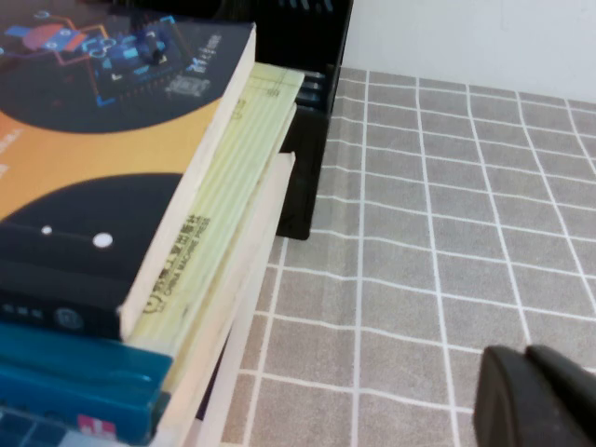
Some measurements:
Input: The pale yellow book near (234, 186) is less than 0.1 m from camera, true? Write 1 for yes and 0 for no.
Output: 0
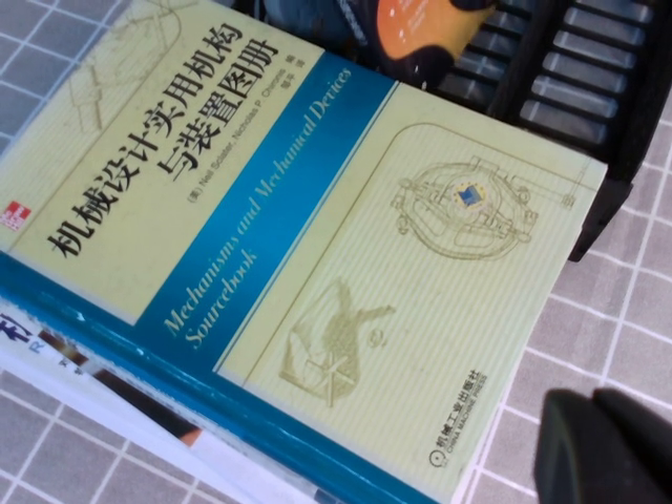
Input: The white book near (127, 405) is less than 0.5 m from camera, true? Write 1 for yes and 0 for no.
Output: 1
